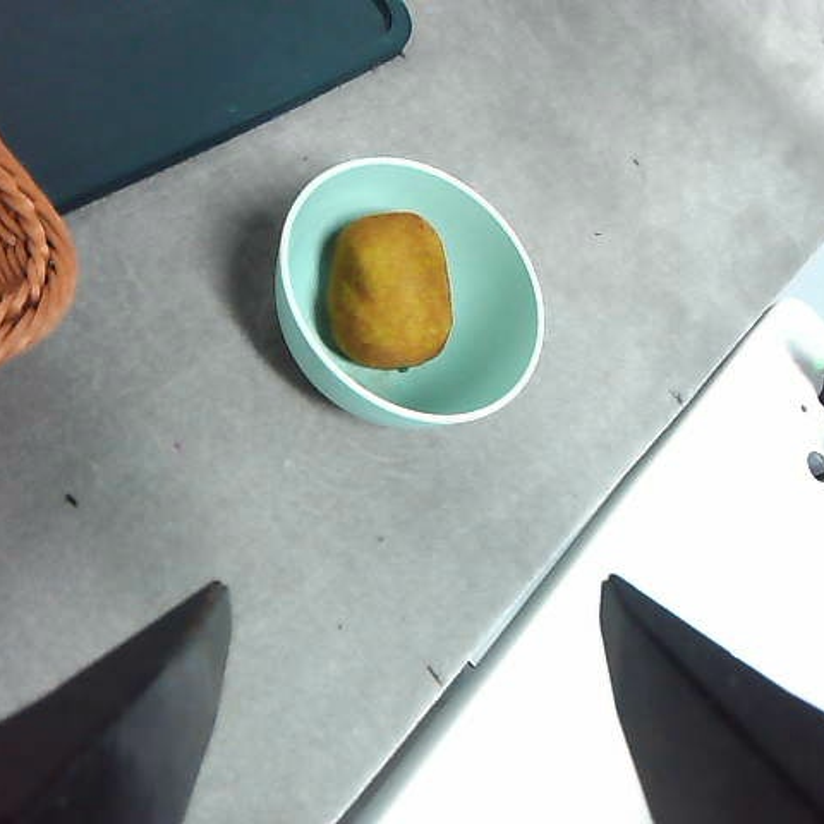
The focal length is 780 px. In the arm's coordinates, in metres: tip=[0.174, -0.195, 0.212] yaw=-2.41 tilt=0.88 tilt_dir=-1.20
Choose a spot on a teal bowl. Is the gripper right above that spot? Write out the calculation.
Teal bowl: at (517, 368)
Going straight down, the gripper lands at: (212, 709)
Gap right in the picture ≈ 0.107 m
Gap up in the picture ≈ 0.137 m
Picture right, in the arm's axes = (cos(yaw), sin(yaw)) = (cos(-2.41), sin(-2.41)) = (-0.744, -0.668)
Picture up, in the arm's axes = (-sin(yaw), cos(yaw)) = (0.668, -0.744)
Move = gap right × picture right + gap up × picture up = 0.107 × (-0.744, -0.668) + 0.137 × (0.668, -0.744) = (0.012, -0.173) m
New position = tip + move = (0.174, -0.195) + (0.012, -0.173) = (0.186, -0.368) m
Length of the move = √(0.012² + (-0.173)²) = 0.173 m
Lined up (within 0.02 m)? 0.173 ≥ 0.02, so no
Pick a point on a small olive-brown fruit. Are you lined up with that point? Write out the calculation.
Small olive-brown fruit: at (390, 289)
Going straight down, the gripper lands at: (212, 709)
Gap right in the picture ≈ 0.046 m
Gap up in the picture ≈ 0.160 m
Picture right, in the arm's axes = (cos(yaw), sin(yaw)) = (cos(-2.41), sin(-2.41)) = (-0.744, -0.668)
Picture up, in the arm's axes = (-sin(yaw), cos(yaw)) = (0.668, -0.744)
Move = gap right × picture right + gap up × picture up = 0.046 × (-0.744, -0.668) + 0.160 × (0.668, -0.744) = (0.073, -0.150) m
New position = tip + move = (0.174, -0.195) + (0.073, -0.150) = (0.247, -0.345) m
Length of the move = √(0.073² + (-0.150)²) = 0.167 m
Lined up (within 0.02 m)? 0.167 ≥ 0.02, so no
